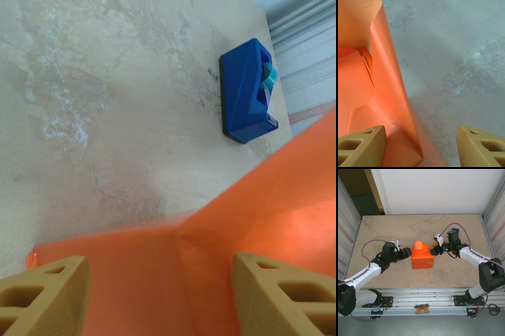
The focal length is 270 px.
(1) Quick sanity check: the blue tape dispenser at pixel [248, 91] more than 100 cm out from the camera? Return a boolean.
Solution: False
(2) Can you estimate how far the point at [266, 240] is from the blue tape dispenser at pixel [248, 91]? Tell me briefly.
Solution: I get 36.6 cm.
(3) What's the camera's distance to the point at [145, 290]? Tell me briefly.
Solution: I'd say 11.8 cm.
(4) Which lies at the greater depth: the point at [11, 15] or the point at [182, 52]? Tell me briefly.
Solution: The point at [182, 52] is deeper.
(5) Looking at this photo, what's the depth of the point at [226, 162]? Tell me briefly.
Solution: Depth: 42.2 cm.
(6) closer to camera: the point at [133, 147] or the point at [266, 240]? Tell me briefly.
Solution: The point at [266, 240] is closest.
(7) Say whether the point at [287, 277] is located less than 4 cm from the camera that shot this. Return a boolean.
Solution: False
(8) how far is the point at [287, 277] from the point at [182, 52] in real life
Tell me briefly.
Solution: Estimated: 37.9 cm.
